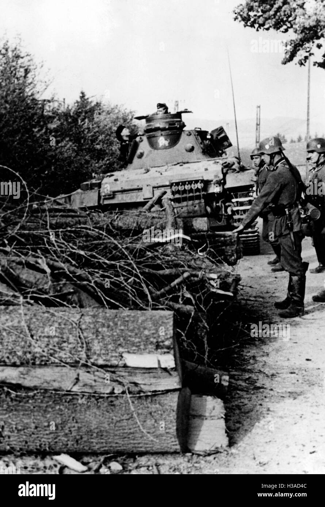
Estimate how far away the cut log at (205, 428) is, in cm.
369.9
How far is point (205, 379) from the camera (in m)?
4.129
